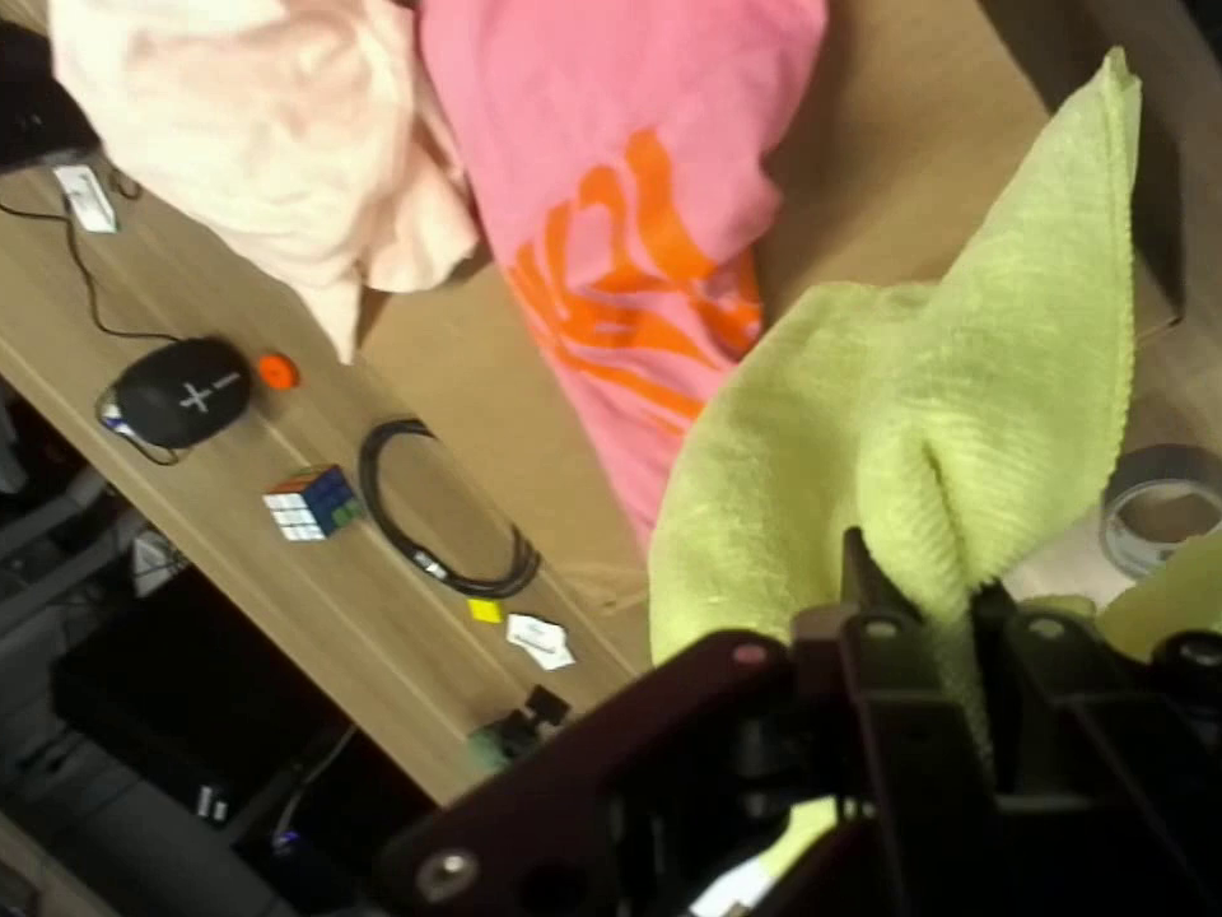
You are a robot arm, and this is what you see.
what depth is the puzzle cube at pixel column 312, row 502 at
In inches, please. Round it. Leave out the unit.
38
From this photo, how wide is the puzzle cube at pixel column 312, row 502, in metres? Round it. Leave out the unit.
0.09
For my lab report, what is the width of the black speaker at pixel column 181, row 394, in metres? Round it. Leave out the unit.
0.10
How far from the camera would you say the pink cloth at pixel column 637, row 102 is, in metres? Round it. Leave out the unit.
0.35
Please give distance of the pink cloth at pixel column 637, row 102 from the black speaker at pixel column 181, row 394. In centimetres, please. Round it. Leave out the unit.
75
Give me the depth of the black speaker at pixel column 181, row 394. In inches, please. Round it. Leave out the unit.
36
